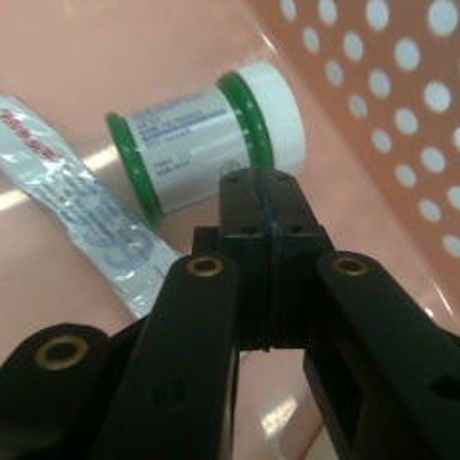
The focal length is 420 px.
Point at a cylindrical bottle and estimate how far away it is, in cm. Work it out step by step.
Location: (198, 140)
Edges: (128, 170), (298, 110)
Size in the image = sqrt((298 - 128)**2 + (170 - 110)**2) = 180 px
Physical size ~ 5.3 cm
Distance from the camera = focal length * physical size / size in the image = 420 * 5.3 / 180 = 12.4 cm
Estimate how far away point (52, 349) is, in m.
0.061
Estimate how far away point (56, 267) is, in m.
0.146
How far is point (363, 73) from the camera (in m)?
0.138
